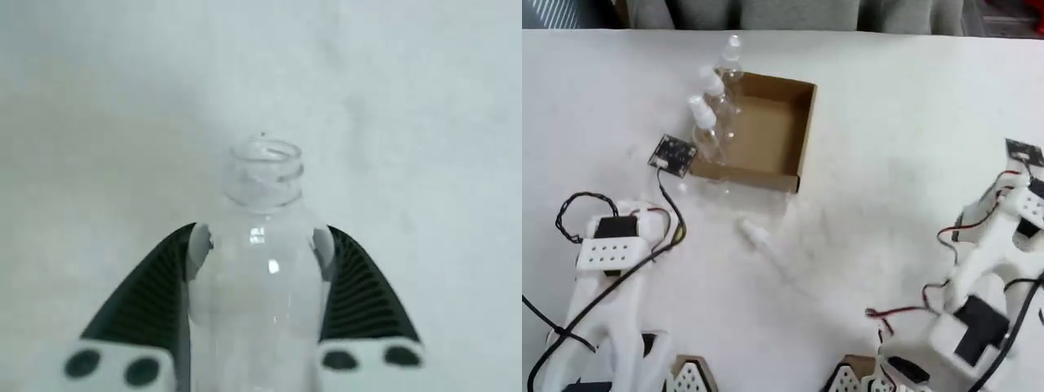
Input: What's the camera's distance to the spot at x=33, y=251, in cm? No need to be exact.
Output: about 17 centimetres
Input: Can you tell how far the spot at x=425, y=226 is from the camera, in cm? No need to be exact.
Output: about 17 centimetres
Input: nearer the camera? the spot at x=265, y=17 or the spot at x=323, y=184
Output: the spot at x=265, y=17
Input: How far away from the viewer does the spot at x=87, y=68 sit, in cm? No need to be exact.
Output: about 14 centimetres
